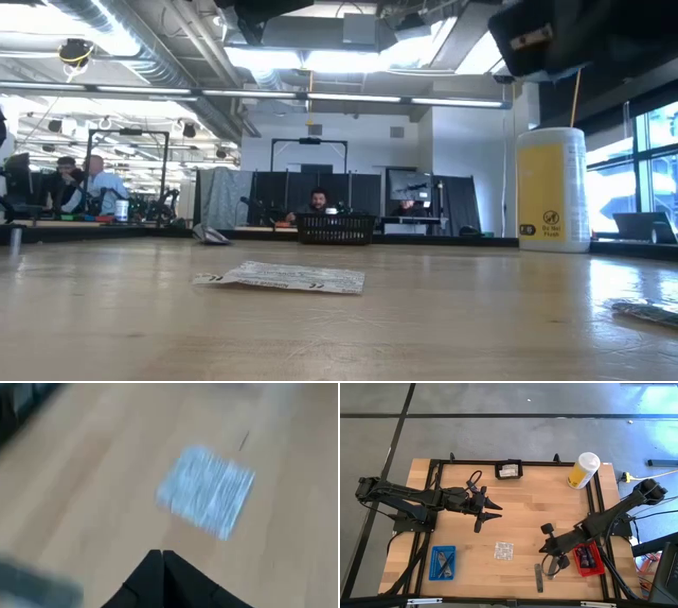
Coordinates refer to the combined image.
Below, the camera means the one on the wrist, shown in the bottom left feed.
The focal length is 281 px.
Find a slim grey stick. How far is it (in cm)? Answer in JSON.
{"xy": [10, 576], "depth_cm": 23.2}
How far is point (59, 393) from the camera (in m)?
0.346
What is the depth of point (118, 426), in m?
0.330
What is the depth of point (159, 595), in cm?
7.0
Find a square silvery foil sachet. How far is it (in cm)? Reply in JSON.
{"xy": [205, 491], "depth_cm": 29.8}
